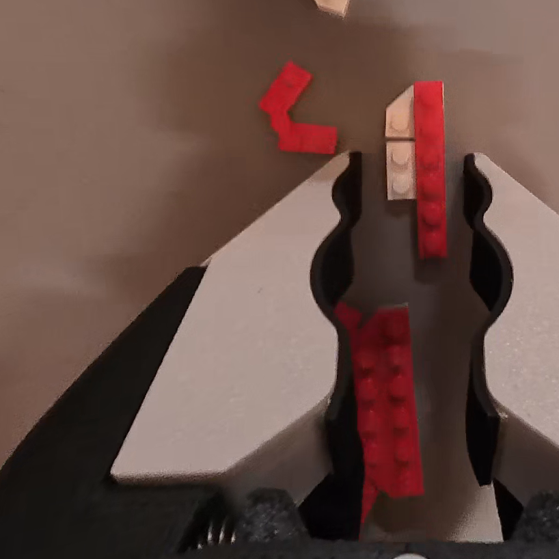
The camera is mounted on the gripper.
- Range to the point at 287,512? A rough figure will do.
- 6 cm
- What is the depth value of the point at 295,269? A rough figure will do.
- 10 cm
- Tell me: the point at 2,497 or the point at 242,106, which is nearer the camera?
- The point at 2,497
